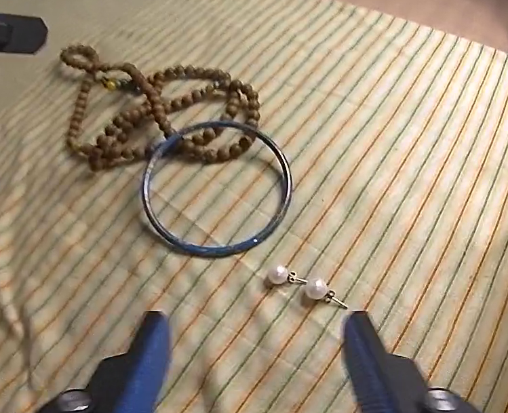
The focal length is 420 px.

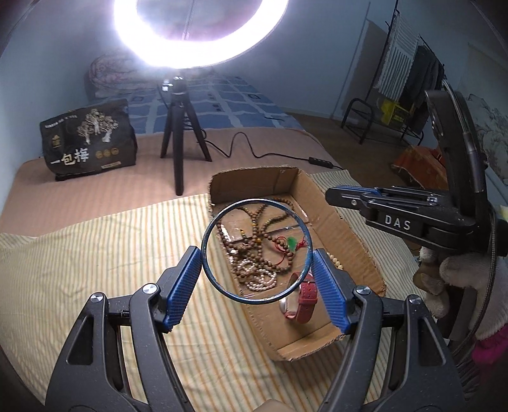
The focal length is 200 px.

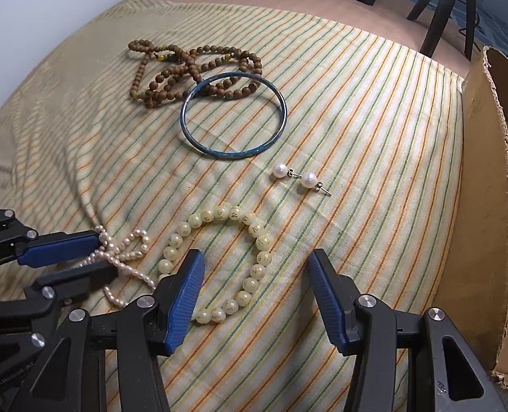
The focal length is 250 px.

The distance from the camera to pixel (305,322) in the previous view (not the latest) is 17.2 centimetres.
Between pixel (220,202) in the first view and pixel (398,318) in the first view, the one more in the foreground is pixel (398,318) in the first view.
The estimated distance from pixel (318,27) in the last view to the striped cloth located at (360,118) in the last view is 13.9 centimetres.
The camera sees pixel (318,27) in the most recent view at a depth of 20.1 centimetres.
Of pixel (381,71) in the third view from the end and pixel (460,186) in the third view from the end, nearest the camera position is pixel (460,186) in the third view from the end.
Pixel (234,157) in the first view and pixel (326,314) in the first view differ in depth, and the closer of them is pixel (326,314) in the first view.
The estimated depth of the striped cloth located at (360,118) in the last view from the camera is 14.9 centimetres.
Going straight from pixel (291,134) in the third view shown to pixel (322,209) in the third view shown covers 5.2 centimetres.
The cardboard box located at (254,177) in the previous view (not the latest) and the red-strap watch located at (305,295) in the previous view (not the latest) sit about 20.1 centimetres from each other.
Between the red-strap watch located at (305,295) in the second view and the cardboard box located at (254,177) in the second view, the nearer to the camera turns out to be the red-strap watch.
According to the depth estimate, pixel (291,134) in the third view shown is 14.7 centimetres from the camera.
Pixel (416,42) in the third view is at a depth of 20.3 centimetres.
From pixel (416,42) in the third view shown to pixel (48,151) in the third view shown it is 42.7 centimetres.
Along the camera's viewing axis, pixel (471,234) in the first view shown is 17.1 centimetres out.
